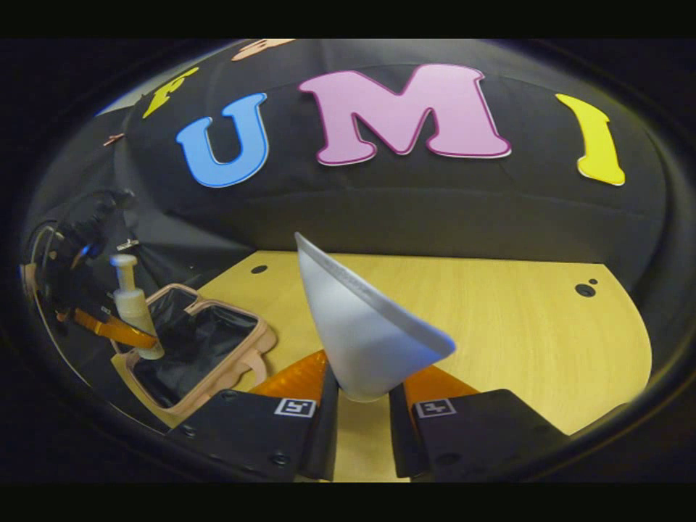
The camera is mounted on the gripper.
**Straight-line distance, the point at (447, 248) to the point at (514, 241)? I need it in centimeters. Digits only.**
17.6

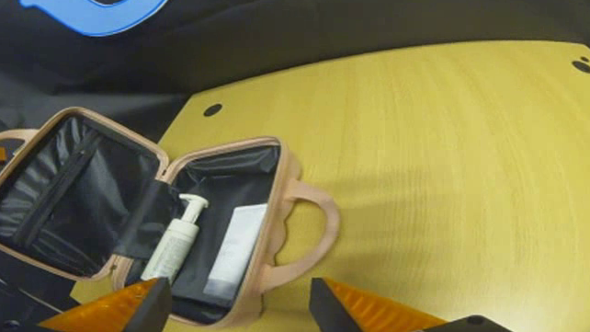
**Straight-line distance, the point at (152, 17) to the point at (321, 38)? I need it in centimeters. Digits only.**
35.9

